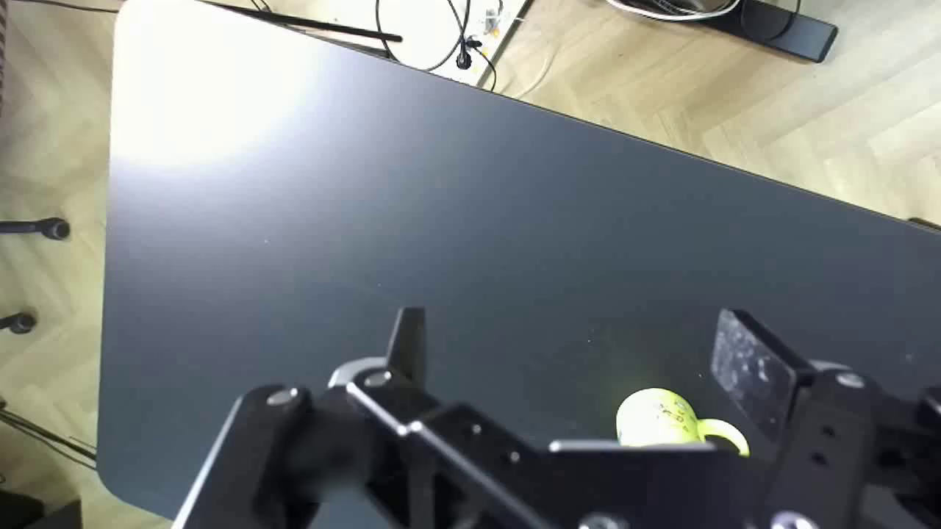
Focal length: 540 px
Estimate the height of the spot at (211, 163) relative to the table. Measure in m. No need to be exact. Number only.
0.00

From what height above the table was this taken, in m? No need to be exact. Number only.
0.54

